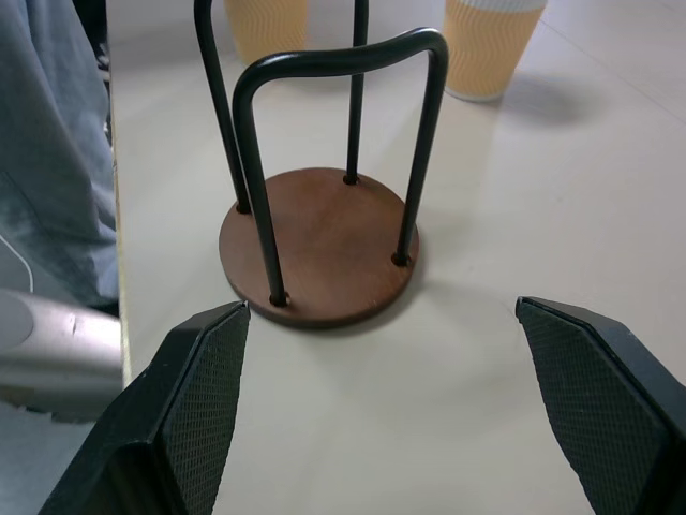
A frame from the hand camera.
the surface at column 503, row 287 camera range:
21.5 centimeters
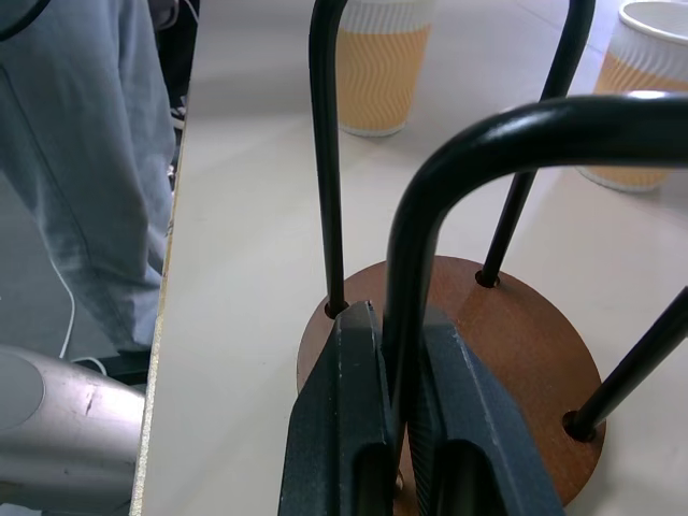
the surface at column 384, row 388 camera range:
6.5 centimeters
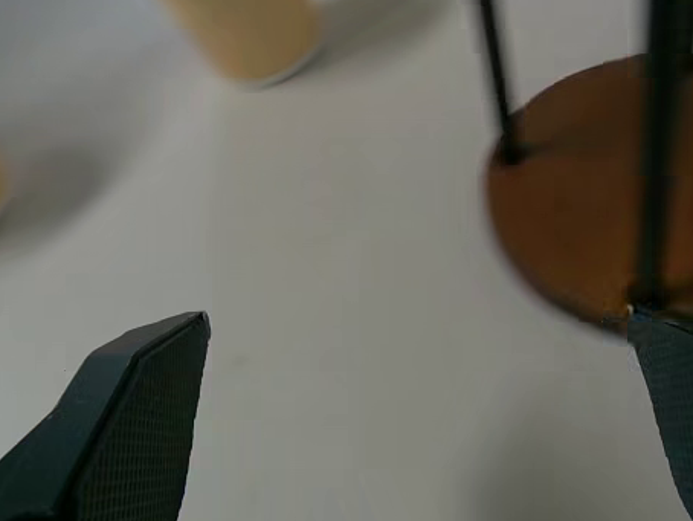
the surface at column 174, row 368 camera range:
8.6 centimeters
